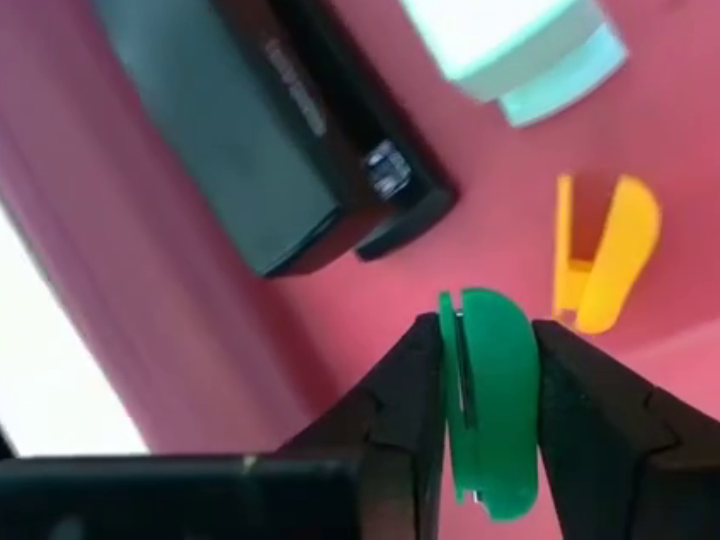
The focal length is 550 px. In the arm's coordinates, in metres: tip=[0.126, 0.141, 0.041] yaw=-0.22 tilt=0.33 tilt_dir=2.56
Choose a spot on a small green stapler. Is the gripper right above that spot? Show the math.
Small green stapler: pixel (491, 404)
Spot straight below the gripper: (525, 265)
Error right in the picture ≈ 0.006 m (measured parallel to the ground, though from here the point appears left of the landing spot)
Error up in the picture ≈ -0.003 m
Picture right, in the arm's axes = (cos(yaw), sin(yaw)) = (cos(-0.22), sin(-0.22)) = (0.976, -0.218)
Picture up, in the arm's axes = (-sin(yaw), cos(yaw)) = (0.218, 0.976)
Move = error right × picture right + error up × picture up = 0.006 × (0.976, -0.218) + (-0.003) × (0.218, 0.976) = (0.005, -0.004) m
Target = tip + move = (0.126, 0.141) + (0.005, -0.004) = (0.131, 0.137) m
Distance to move = √(0.005² + (-0.004)²) = 0.006 m
Lined up (within 0.02 m)? 0.006 < 0.02, so yes
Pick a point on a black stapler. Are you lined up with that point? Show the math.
Black stapler: pixel (252, 114)
Spot straight below the gripper: (525, 265)
Error right in the picture ≈ -0.048 m
Error up in the picture ≈ 0.042 m
Picture right, in the arm's axes = (cos(yaw), sin(yaw)) = (cos(-0.22), sin(-0.22)) = (0.976, -0.218)
Picture up, in the arm's axes = (-sin(yaw), cos(yaw)) = (0.218, 0.976)
Move = error right × picture right + error up × picture up = -0.048 × (0.976, -0.218) + 0.042 × (0.218, 0.976) = (-0.038, 0.051) m
Target = tip + move = (0.126, 0.141) + (-0.038, 0.051) = (0.088, 0.192) m
Distance to move = √((-0.038)² + 0.051²) = 0.064 m
Lined up (within 0.02 m)? 0.064 ≥ 0.02, so no
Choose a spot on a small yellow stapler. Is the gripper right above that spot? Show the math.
Small yellow stapler: pixel (603, 251)
Spot straight below the gripper: (525, 265)
Error right in the picture ≈ 0.021 m
Error up in the picture ≈ 0.010 m
Picture right, in the arm's axes = (cos(yaw), sin(yaw)) = (cos(-0.22), sin(-0.22)) = (0.976, -0.218)
Picture up, in the arm's axes = (-sin(yaw), cos(yaw)) = (0.218, 0.976)
Move = error right × picture right + error up × picture up = 0.021 × (0.976, -0.218) + 0.010 × (0.218, 0.976) = (0.023, 0.005) m
Target = tip + move = (0.126, 0.141) + (0.023, 0.005) = (0.149, 0.146) m
Distance to move = √(0.023² + 0.005²) = 0.024 m
Lined up (within 0.02 m)? 0.024 ≥ 0.02, so no
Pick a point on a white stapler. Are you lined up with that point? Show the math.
White stapler: pixel (506, 4)
Spot straight below the gripper: (525, 265)
Error right in the picture ≈ 0.004 m
Error up in the picture ≈ 0.060 m
Picture right, in the arm's axes = (cos(yaw), sin(yaw)) = (cos(-0.22), sin(-0.22)) = (0.976, -0.218)
Picture up, in the arm's axes = (-sin(yaw), cos(yaw)) = (0.218, 0.976)
Move = error right × picture right + error up × picture up = 0.004 × (0.976, -0.218) + 0.060 × (0.218, 0.976) = (0.017, 0.058) m
Target = tip + move = (0.126, 0.141) + (0.017, 0.058) = (0.143, 0.199) m
Distance to move = √(0.017² + 0.058²) = 0.060 m
Lined up (within 0.02 m)? 0.060 ≥ 0.02, so no
